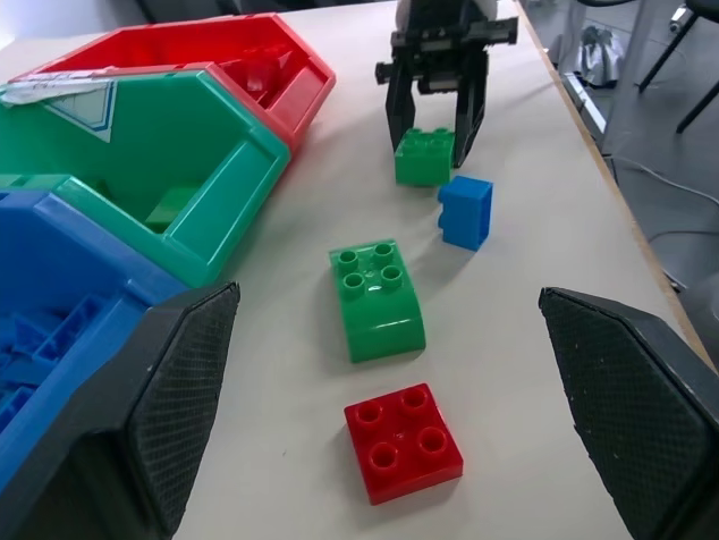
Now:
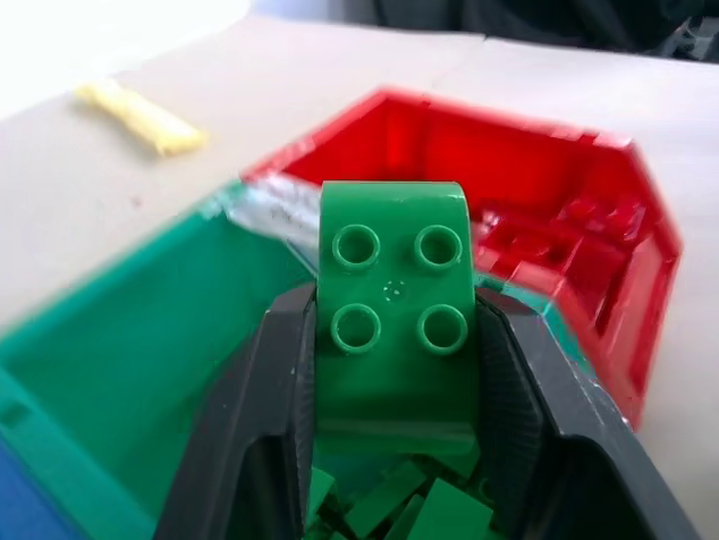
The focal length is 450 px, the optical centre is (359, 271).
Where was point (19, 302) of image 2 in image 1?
out of view
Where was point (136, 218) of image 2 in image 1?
out of view
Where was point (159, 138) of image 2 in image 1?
out of view
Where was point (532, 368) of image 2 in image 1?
on the gripper
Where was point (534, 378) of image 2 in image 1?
on the gripper
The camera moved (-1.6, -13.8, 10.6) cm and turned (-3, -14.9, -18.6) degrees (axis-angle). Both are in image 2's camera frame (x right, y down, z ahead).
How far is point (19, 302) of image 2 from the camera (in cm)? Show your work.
Same point in image 1: out of view, so can't triangulate
Estimated depth: about 27.8 cm
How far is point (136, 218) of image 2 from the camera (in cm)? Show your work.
Same point in image 1: out of view, so can't triangulate
Estimated depth: about 33.8 cm
